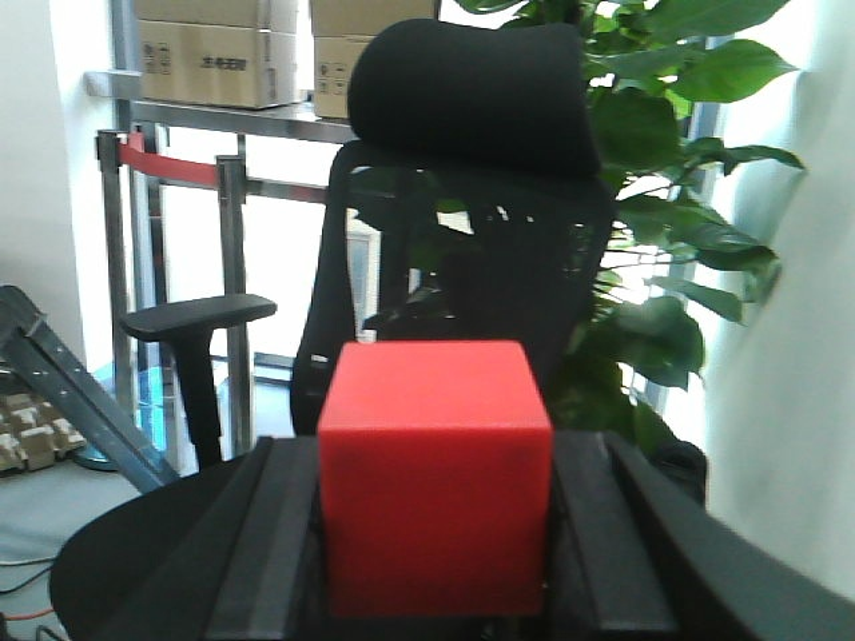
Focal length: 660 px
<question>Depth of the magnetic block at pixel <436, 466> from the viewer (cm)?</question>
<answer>It's about 8.8 cm away.</answer>
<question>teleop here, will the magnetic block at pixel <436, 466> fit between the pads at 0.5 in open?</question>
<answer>Nope.</answer>
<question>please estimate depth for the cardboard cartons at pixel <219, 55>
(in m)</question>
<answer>1.359 m.</answer>
